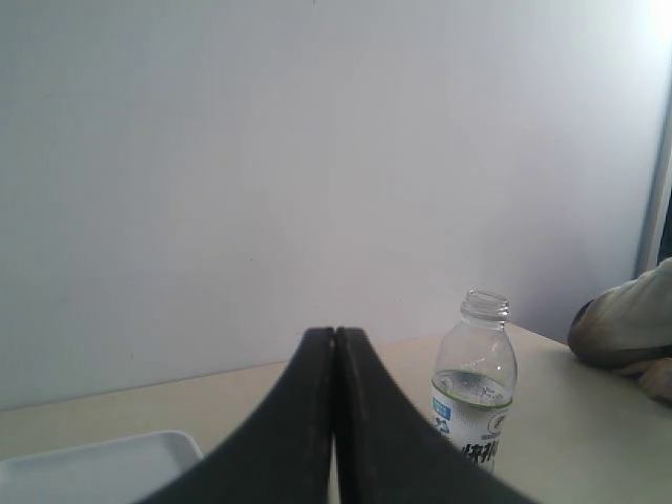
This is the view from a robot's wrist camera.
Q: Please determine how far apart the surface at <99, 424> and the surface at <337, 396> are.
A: 58.1 centimeters.
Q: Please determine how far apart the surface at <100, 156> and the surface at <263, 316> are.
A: 31.0 centimeters.
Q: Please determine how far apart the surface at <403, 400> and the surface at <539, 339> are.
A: 101.6 centimeters.
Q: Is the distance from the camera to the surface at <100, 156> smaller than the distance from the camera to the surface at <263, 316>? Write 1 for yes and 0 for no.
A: 1
